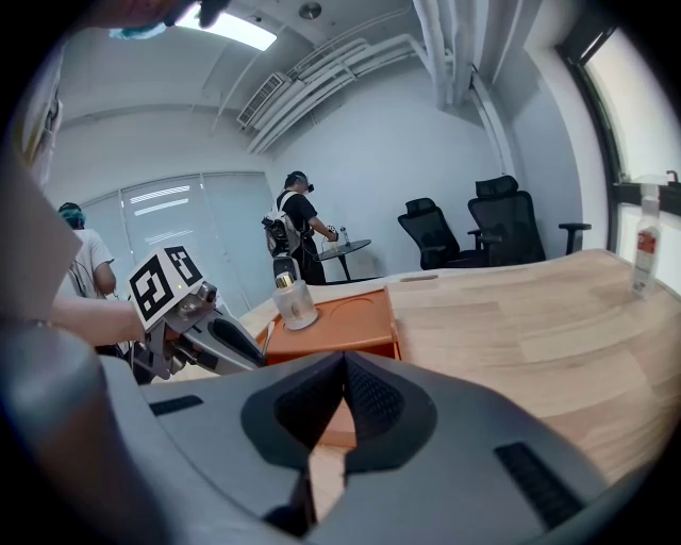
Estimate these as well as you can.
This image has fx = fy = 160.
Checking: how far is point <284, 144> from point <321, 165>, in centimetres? 96 cm
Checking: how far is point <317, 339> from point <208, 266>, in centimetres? 221 cm
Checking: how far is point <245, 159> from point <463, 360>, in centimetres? 320 cm
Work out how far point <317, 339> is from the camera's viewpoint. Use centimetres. 23 cm
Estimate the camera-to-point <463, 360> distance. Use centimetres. 18 cm
